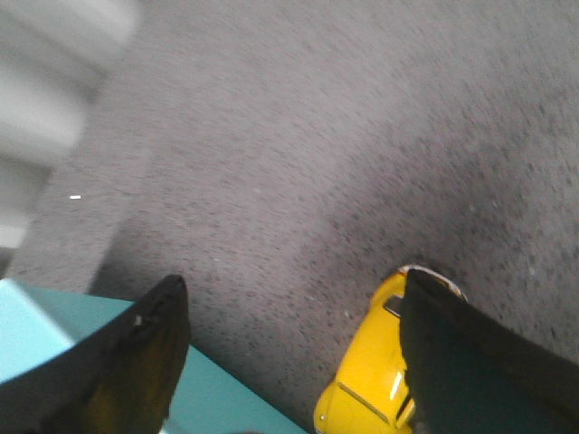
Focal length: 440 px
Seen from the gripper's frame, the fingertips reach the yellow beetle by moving 3.7 cm right, 8.8 cm down and 6.5 cm forward.
